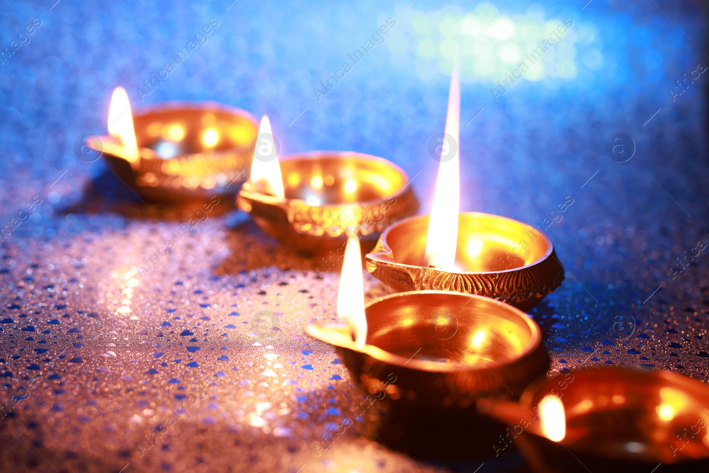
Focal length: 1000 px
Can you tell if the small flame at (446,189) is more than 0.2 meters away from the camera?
Yes
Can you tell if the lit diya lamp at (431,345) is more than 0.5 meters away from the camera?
No
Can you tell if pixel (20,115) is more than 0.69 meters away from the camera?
No
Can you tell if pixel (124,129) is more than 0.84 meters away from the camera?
No
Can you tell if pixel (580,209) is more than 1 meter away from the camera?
No
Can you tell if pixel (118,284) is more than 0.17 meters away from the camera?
Yes
